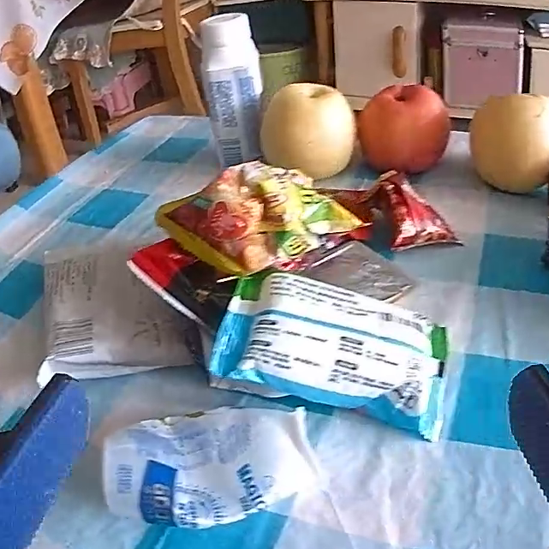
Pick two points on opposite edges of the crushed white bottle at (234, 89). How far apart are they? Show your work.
Real size ≈ 4.7 cm
Endpoints: (204, 93), (261, 86)
Size in the image = √((261 − 204)² + (93 − 86)²) = 57 px
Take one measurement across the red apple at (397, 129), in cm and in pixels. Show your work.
Real size ≈ 7.4 cm
Endpoints: (358, 129), (450, 129)
Size in the image = 450 − 358 = 92 px
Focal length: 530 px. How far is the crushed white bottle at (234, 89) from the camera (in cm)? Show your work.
Distance = focal length × real size / size in the image = 530 × 4.7 / 57 = 43.7 cm
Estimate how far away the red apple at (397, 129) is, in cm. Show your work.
Distance = focal length × real size / size in the image = 530 × 7.4 / 92 = 42.6 cm
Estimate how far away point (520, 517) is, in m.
0.180
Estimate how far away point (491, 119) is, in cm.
36.6
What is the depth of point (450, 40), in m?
1.257
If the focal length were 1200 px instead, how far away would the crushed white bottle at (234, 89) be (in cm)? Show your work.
Distance = focal length × real size / size in the image = 1200 × 4.7 / 57 = 98.9 cm
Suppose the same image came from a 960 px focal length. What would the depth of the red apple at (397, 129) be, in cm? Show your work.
Distance = focal length × real size / size in the image = 960 × 7.4 / 92 = 77.2 cm
